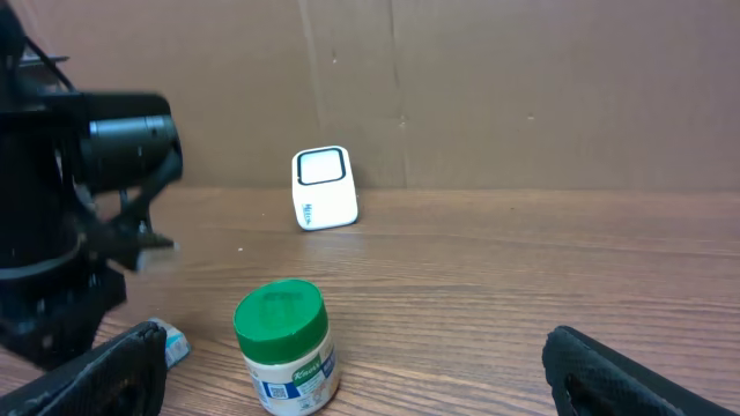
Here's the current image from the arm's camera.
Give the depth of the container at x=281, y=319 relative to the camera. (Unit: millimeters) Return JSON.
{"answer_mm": 261}

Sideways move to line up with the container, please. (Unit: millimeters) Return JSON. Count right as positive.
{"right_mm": -60}

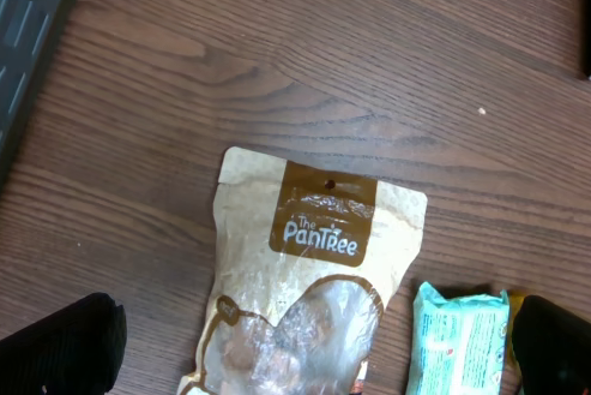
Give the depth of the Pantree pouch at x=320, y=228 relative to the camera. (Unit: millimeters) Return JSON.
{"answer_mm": 270}

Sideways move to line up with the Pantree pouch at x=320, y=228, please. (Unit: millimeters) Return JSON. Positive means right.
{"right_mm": 10}

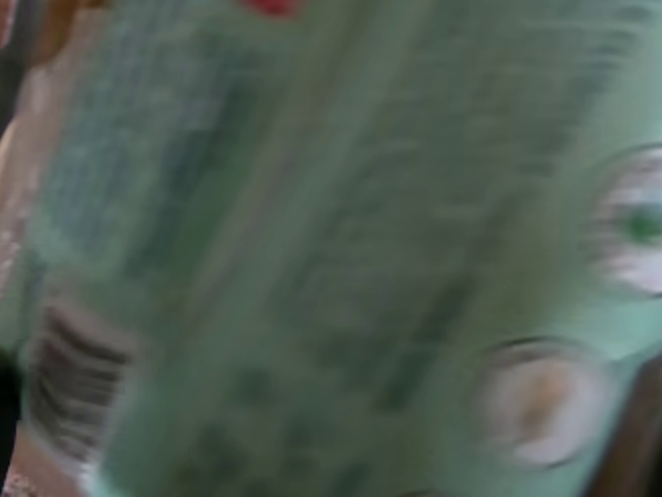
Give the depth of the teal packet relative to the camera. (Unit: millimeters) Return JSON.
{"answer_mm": 64}

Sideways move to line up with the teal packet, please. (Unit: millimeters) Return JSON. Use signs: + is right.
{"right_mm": 20}

